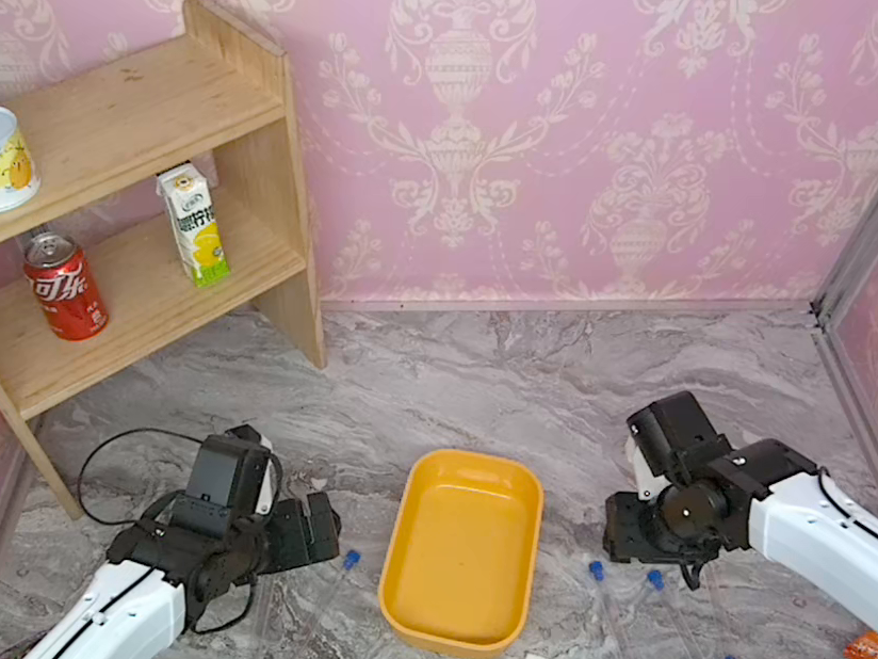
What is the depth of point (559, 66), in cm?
95.6
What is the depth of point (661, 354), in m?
1.179
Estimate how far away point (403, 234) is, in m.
1.156
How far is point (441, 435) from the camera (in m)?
1.078
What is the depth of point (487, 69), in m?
0.963
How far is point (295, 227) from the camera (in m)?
0.955
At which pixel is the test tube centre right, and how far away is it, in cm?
(596, 569), 94.8 cm
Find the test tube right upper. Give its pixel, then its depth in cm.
(655, 577), 94.7 cm
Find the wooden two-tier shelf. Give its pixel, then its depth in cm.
(59, 229), 115.6 cm
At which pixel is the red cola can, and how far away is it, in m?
(58, 267), 0.821 m
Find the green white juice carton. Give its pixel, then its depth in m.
(185, 192), 0.865 m
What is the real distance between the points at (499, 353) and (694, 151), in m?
0.381
